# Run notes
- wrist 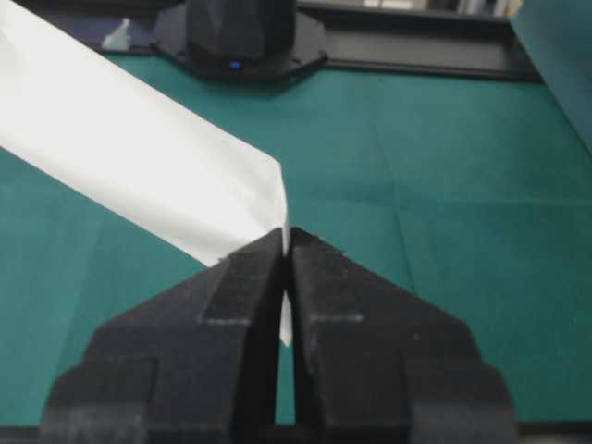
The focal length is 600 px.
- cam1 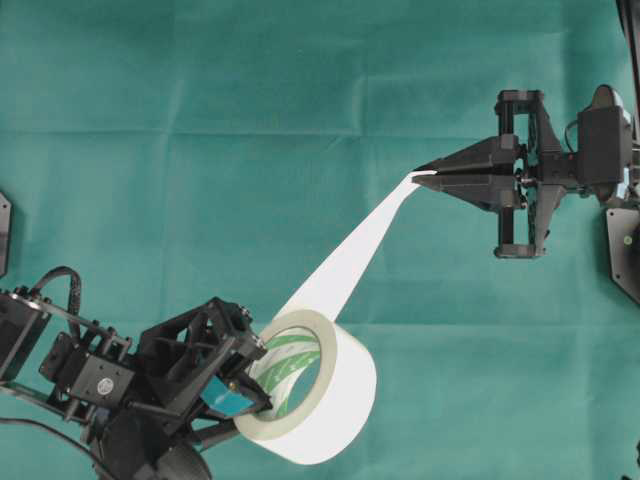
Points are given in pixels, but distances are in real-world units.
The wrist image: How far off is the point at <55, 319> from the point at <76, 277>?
Roughly 2.7 cm.

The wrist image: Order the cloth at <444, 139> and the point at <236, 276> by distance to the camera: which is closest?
The point at <236, 276>.

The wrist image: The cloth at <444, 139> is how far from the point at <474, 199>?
Roughly 6.6 cm.

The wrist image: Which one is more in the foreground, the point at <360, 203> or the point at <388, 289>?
The point at <388, 289>.

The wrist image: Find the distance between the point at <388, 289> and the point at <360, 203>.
Roughly 26.2 cm.

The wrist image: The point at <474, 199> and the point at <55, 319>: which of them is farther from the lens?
The point at <474, 199>.

